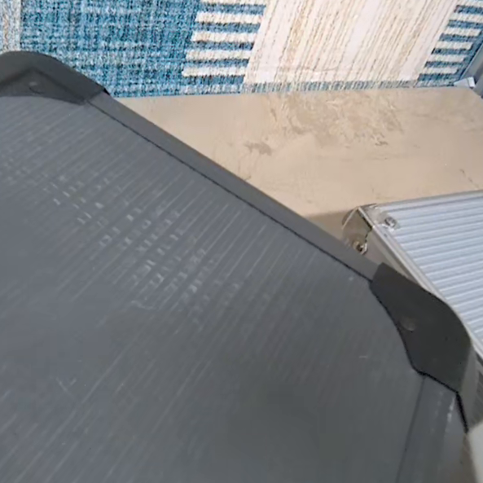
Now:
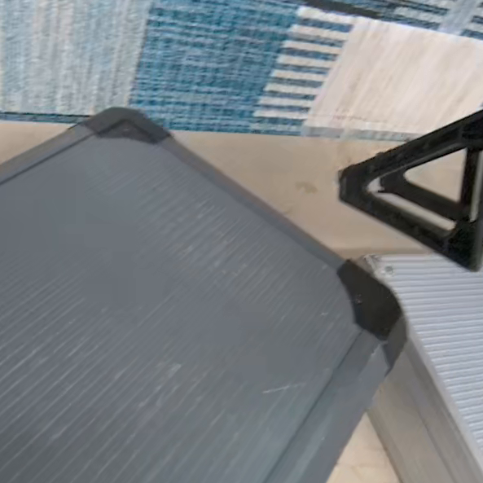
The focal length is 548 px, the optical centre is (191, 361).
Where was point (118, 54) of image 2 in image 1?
out of view
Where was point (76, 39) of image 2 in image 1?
out of view
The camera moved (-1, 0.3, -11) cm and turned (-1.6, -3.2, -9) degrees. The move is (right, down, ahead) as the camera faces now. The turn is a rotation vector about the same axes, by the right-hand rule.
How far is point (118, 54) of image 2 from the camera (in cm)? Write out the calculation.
Match in image 1: out of view, so can't triangulate
Estimated depth ≈ 45.0 cm
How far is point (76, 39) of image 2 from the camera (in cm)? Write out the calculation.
Match in image 1: out of view, so can't triangulate
Estimated depth ≈ 42.8 cm
